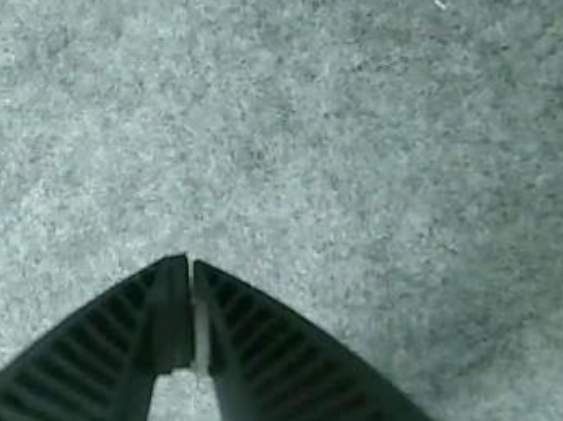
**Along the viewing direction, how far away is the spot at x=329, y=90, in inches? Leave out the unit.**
8.2

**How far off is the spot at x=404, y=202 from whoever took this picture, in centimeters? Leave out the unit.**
22.3

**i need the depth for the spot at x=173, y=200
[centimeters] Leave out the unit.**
21.7

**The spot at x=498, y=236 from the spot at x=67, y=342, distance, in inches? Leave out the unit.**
6.2

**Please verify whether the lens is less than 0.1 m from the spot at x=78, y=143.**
Nope

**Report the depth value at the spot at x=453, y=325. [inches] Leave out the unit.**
9.5

